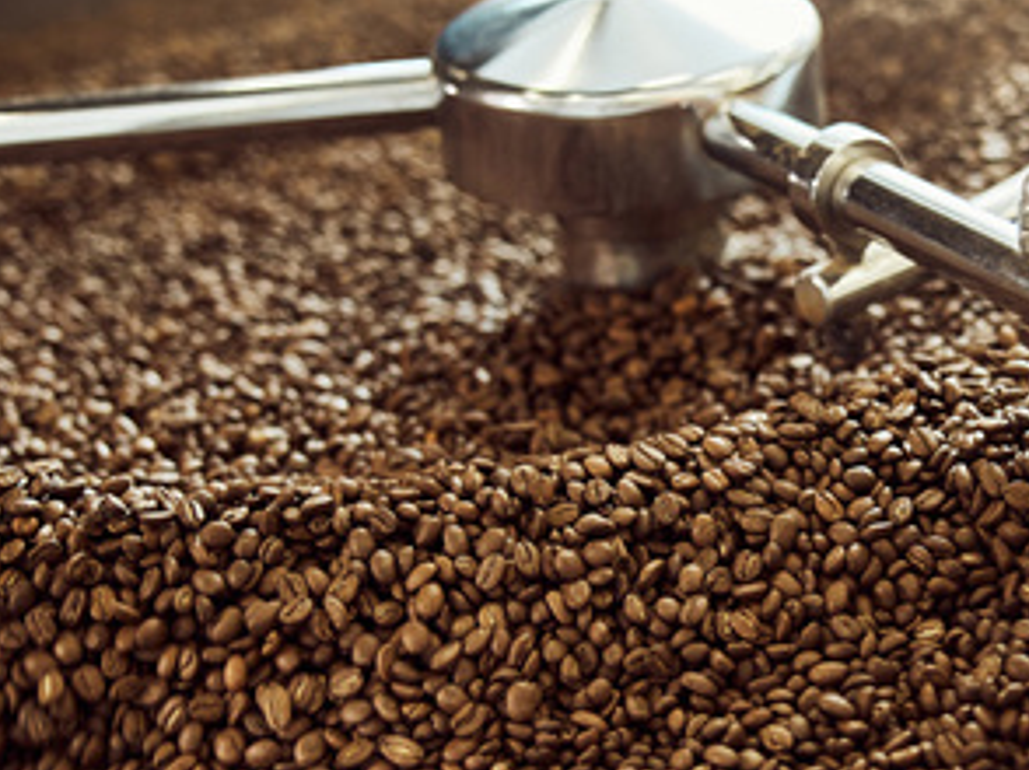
What's the distance to the circular metal hub from the camera position? A rough figure will do. -> 870 mm
Work out how far the surface at x=705, y=544 is from the camera's viewpoint. A rough figure will do. -> 765 mm
So how far away from us is the surface at x=771, y=673 in this picture? A rough figure will do. -> 752 mm
I'd like the distance from the camera to the surface at x=481, y=747. A rough figure will do. -> 736 mm
